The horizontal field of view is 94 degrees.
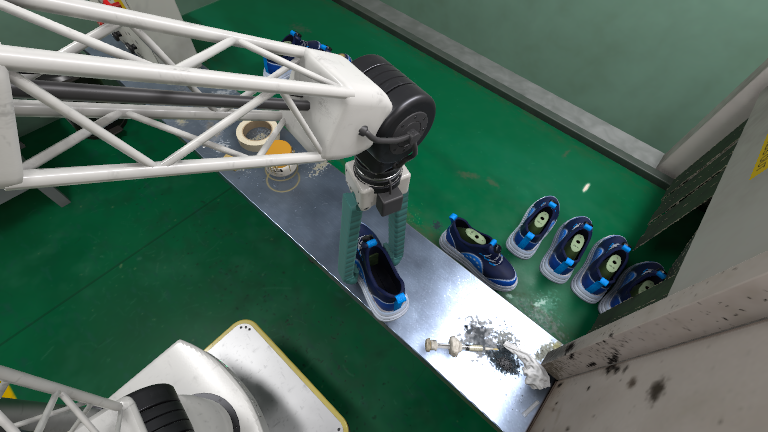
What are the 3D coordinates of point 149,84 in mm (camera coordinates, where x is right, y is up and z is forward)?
(-709, 397, 1082)

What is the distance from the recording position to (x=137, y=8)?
0.913 meters

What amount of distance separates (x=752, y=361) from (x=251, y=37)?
51.5 cm

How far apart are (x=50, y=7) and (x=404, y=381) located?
1425 millimetres

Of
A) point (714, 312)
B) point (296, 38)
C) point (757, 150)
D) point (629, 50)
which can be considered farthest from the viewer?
point (629, 50)

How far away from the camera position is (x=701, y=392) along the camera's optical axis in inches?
13.80

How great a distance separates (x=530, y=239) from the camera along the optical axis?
0.809 metres

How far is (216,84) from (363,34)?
1.292m

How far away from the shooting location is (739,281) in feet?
1.126

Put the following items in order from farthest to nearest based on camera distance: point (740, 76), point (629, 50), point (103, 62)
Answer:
1. point (629, 50)
2. point (740, 76)
3. point (103, 62)

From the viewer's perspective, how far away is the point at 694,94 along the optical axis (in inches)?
57.81

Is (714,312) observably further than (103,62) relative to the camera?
Yes

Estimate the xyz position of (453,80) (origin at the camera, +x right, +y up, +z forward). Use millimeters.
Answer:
(241, 469, 1240)

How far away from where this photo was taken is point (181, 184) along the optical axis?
70.74 inches

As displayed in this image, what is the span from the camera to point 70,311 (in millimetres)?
1440

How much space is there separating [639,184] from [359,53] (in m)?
0.997

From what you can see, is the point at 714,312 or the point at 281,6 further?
the point at 281,6

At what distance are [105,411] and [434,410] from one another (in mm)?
1075

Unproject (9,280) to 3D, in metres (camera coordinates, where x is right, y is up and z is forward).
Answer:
(-1.560, -0.269, 1.491)

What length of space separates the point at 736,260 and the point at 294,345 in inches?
52.91

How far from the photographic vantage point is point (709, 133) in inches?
35.81

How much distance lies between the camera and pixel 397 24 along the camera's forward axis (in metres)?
1.379

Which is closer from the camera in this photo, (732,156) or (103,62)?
(103,62)
